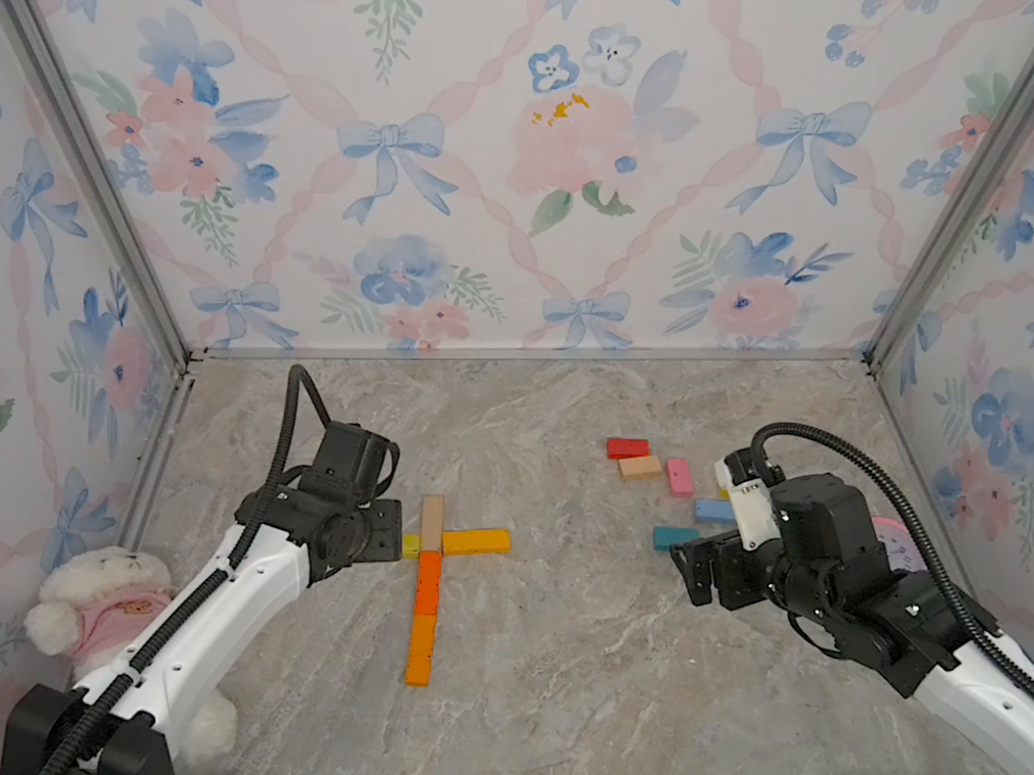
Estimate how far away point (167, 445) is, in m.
1.131
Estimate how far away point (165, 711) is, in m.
0.436
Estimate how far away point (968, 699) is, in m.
0.486
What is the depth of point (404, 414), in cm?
114.8
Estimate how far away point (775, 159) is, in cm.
99.8
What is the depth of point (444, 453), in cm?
110.0
